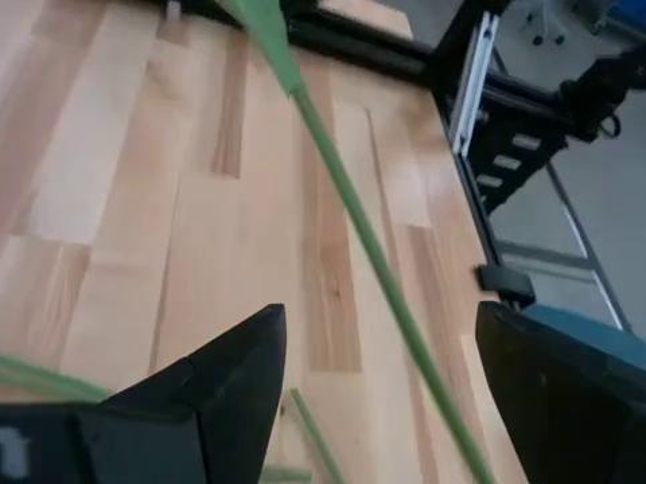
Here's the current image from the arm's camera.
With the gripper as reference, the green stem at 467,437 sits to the right.
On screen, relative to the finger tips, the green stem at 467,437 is lower.
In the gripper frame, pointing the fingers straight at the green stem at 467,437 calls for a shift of 7.0 cm right and 16.1 cm down.
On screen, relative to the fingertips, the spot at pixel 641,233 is higher.
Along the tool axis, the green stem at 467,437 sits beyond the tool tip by 13.0 cm.
